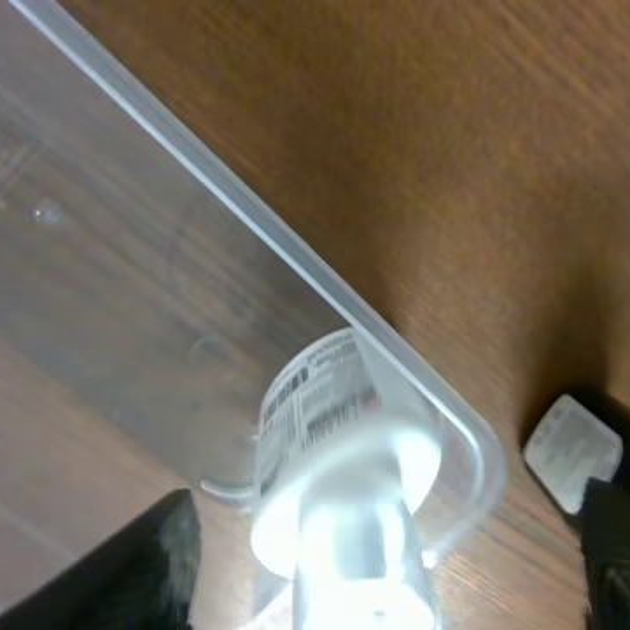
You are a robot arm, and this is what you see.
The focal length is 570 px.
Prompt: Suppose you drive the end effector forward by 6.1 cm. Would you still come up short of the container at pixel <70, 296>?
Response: yep

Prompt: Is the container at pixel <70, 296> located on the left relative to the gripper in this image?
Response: yep

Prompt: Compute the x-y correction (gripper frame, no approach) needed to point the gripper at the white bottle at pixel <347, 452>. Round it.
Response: 0.01 m to the left / 0.02 m down

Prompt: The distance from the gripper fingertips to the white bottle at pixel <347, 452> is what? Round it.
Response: 0.05 m

